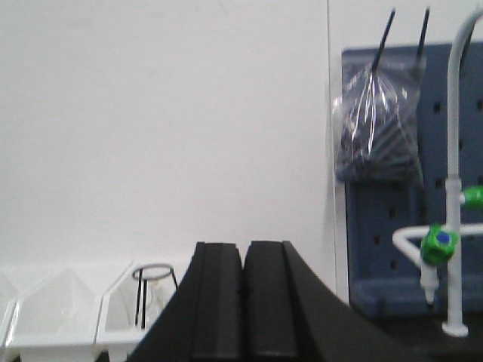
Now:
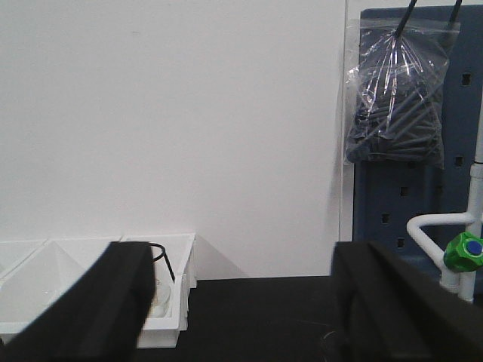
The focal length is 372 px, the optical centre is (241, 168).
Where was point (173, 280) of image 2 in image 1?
hidden
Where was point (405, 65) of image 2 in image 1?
[382, 95]
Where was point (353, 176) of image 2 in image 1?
[344, 198]
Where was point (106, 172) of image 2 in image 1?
[119, 199]
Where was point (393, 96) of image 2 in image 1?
[373, 121]
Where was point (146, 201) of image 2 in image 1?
[155, 226]
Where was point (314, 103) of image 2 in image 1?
[305, 133]
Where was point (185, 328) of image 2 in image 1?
hidden
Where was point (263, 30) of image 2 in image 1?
[257, 72]
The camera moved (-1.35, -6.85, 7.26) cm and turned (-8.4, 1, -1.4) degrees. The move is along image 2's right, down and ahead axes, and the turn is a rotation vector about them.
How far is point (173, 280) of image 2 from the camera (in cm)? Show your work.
In image 1: hidden, so can't triangulate
Estimated depth ~ 72.7 cm
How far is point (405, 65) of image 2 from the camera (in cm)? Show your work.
In image 1: (382, 95)
Lens distortion: small
With the camera's turn undone = (382, 95) rotated by (8.4, -1, 1.4) degrees = (383, 41)
Parallax in y = 41 - 65 = -24 px
Pixels from centre = 41 - 168 = -127 px
Depth = (focal length * move down - pixels from centre * move ahead) / parallax = (372 * (-6.85) - (-127) * 7.26) / (-24) = (-2548.2 - (-922.02)) / (-24) = -1626.18 / (-24) = 67.8 cm
